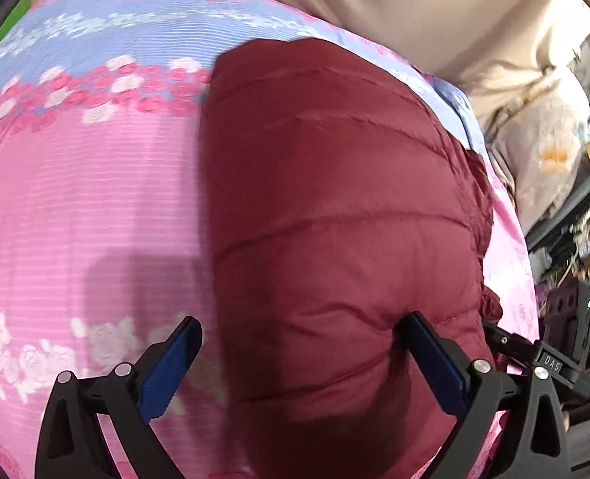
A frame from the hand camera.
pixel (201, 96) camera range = 204 millimetres
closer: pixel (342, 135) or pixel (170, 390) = pixel (170, 390)
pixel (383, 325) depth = 97 millimetres
